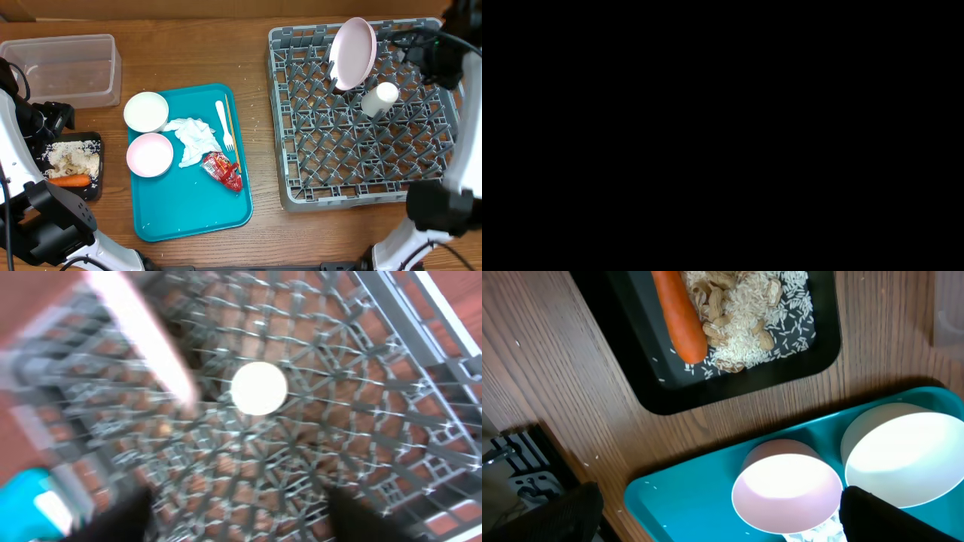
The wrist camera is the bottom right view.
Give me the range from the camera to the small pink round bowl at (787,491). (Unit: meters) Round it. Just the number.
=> 0.32
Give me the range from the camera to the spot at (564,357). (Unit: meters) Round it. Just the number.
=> 0.26
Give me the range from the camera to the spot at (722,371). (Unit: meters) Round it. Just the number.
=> 0.26
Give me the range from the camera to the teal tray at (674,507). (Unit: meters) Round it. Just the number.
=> 0.36
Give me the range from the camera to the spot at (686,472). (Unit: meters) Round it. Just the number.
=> 0.33
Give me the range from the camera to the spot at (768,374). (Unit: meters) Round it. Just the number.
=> 0.24
